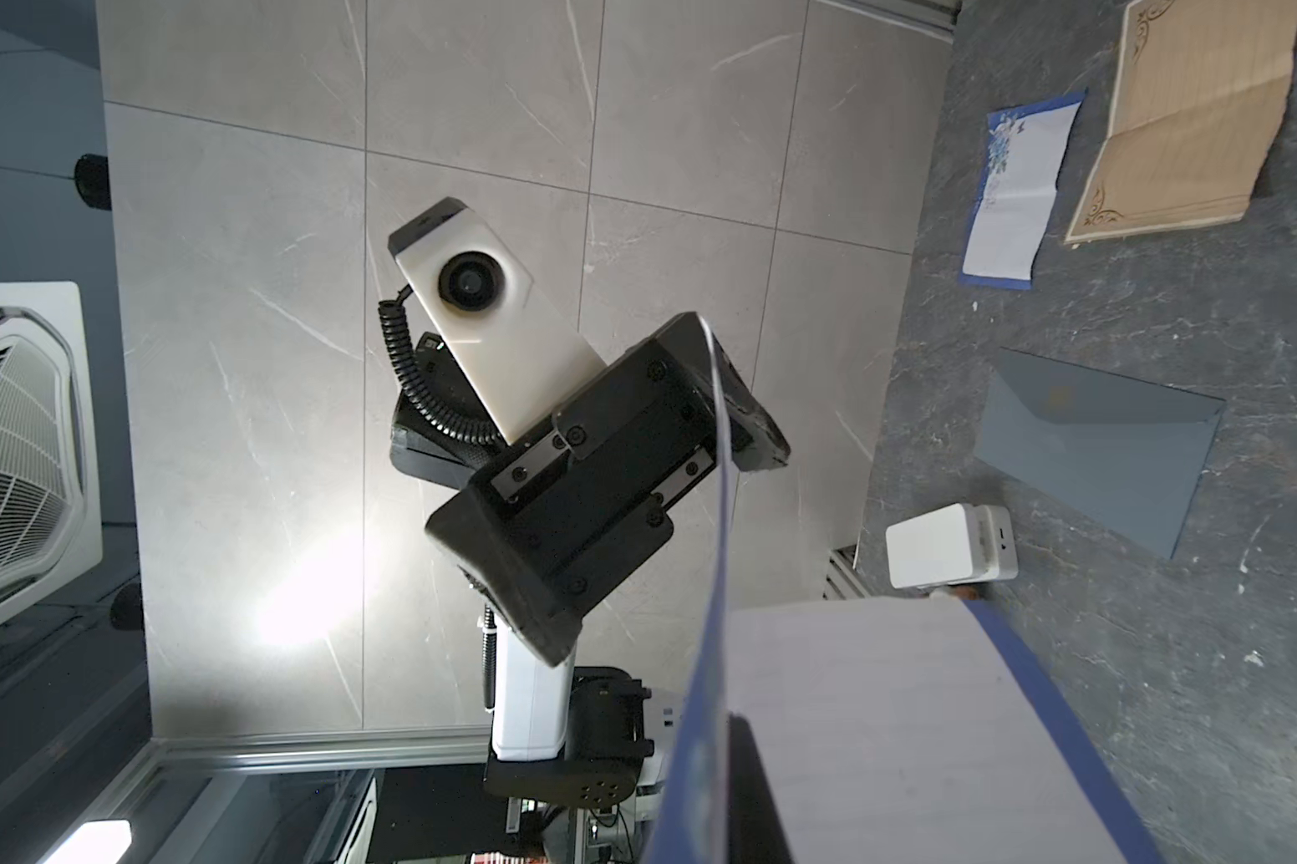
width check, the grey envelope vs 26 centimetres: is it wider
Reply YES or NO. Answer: NO
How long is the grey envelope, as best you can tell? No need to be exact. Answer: 21 centimetres
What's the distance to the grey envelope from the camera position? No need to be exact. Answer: 45 centimetres
